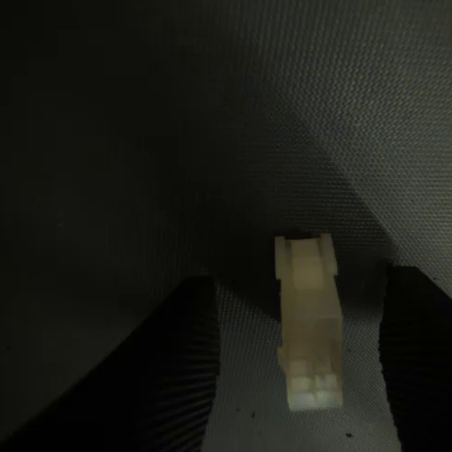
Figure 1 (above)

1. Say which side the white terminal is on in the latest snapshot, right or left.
right
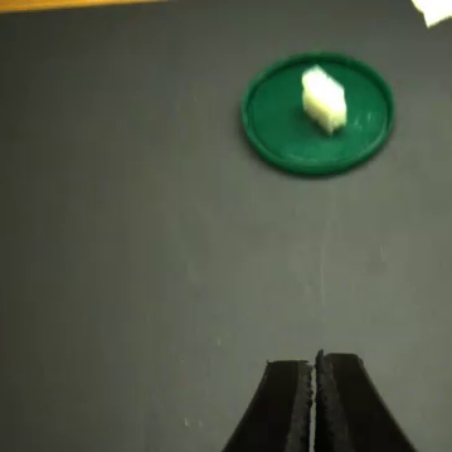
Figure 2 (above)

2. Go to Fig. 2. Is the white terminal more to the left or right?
right
